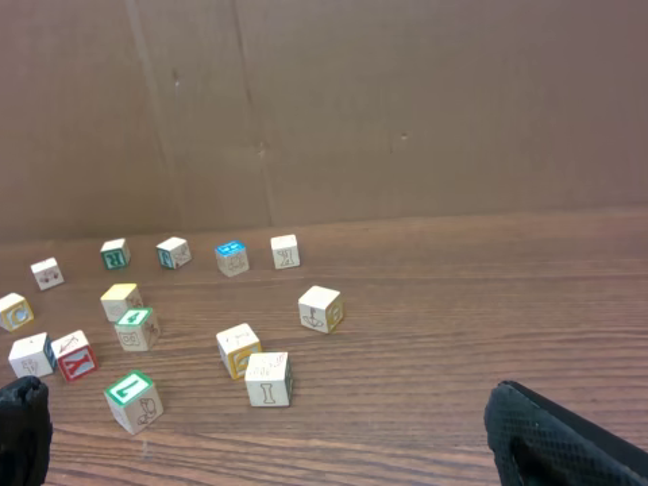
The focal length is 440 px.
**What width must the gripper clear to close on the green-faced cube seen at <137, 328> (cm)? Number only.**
4.2

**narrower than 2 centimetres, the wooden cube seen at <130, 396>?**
no

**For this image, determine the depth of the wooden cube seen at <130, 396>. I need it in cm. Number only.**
32.9

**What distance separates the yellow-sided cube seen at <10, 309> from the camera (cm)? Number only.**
49.3

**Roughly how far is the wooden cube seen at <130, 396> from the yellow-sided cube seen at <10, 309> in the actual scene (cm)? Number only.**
25.6

